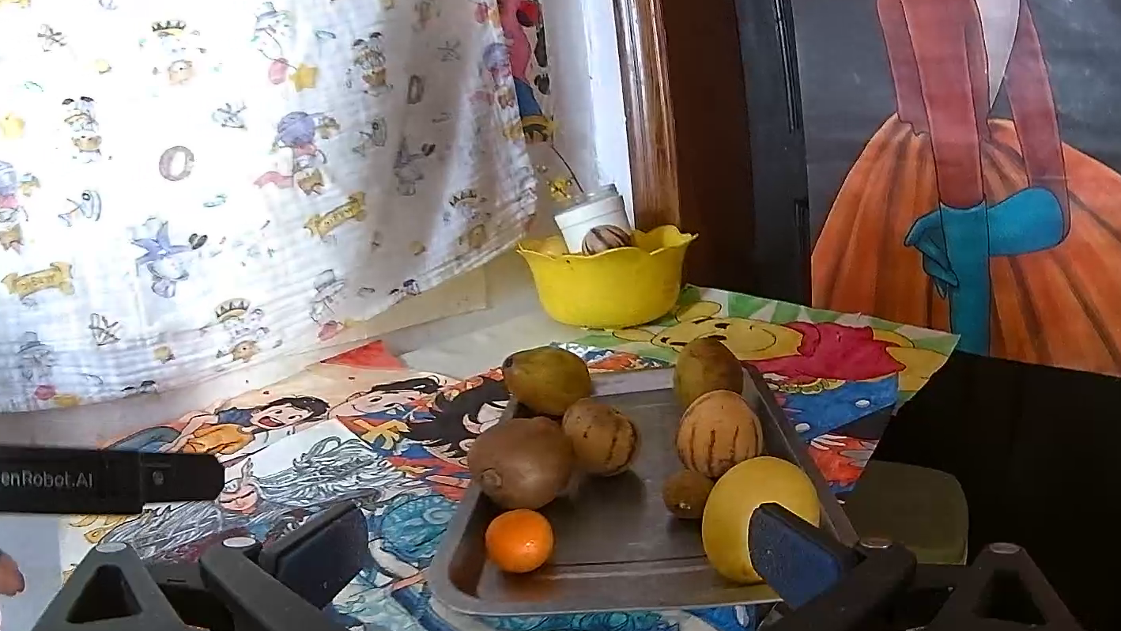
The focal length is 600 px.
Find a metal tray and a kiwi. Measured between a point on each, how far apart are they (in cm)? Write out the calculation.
Metal tray: at (631, 547), depth ≈ 29.1 cm
Kiwi: at (524, 461), depth ≈ 32.2 cm
Gap in the image plane ≈ 6.9 cm
Depth gap = 32.2 − 29.1 = 3.1 cm
Total distance = √(gap in the image plane² + depth gap²) = √(6.9² + 3.1²) = 7.6 cm
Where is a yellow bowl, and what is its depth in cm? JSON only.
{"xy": [603, 284], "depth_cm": 63.3}
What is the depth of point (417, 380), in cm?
58.9
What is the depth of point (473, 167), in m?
0.667
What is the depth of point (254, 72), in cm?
45.8
